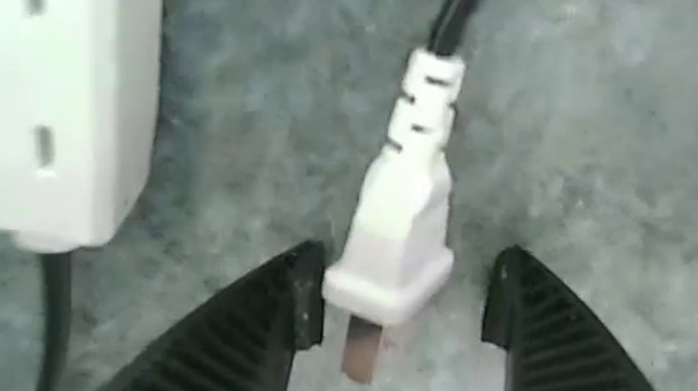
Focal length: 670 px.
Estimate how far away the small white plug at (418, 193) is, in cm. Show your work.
Physical span ~ 4.2 cm
Edges: (369, 320), (460, 87)
Span in the image = sqrt((460 - 369)**2 + (320 - 87)**2) = 250 px
Depth = focal length * physical span / span in the image = 670 * 4.2 / 250 = 11.3 cm
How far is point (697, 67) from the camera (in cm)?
10.2
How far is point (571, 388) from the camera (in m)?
0.09
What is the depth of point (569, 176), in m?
0.11
